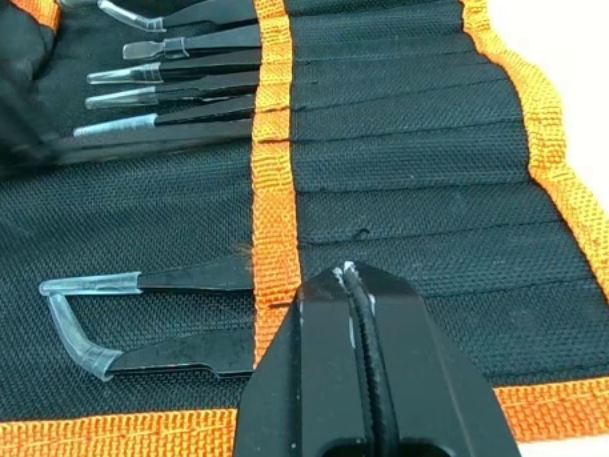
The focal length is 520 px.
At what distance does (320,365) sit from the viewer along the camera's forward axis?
0.066m

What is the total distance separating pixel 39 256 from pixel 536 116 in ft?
0.419

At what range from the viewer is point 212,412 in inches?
3.79

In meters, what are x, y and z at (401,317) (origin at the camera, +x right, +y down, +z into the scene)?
(0.014, 0.013, 0.075)

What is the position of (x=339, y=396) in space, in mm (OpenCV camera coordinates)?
(4, 20, 62)

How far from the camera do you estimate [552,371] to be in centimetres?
9.5

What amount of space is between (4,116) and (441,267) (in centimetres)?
11.5

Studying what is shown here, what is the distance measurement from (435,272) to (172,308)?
57 mm

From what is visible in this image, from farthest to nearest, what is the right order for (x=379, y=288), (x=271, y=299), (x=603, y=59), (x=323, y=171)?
1. (x=603, y=59)
2. (x=323, y=171)
3. (x=271, y=299)
4. (x=379, y=288)

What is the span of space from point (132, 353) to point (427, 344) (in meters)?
0.063

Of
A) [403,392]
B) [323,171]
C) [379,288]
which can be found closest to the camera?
[403,392]

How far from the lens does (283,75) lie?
16.4 cm

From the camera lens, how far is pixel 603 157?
0.131m

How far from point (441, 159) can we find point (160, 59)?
109 millimetres

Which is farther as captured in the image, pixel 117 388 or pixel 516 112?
pixel 516 112

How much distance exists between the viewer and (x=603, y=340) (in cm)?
9.8

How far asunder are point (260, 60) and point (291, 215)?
0.243ft

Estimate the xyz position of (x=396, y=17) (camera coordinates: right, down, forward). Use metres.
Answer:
(0.031, -0.071, 0.178)

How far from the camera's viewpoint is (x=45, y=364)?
0.106m

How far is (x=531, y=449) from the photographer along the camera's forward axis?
8.7 centimetres

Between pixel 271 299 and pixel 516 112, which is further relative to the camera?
pixel 516 112

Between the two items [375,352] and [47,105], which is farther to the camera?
[47,105]

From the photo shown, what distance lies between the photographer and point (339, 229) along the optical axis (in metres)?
0.120
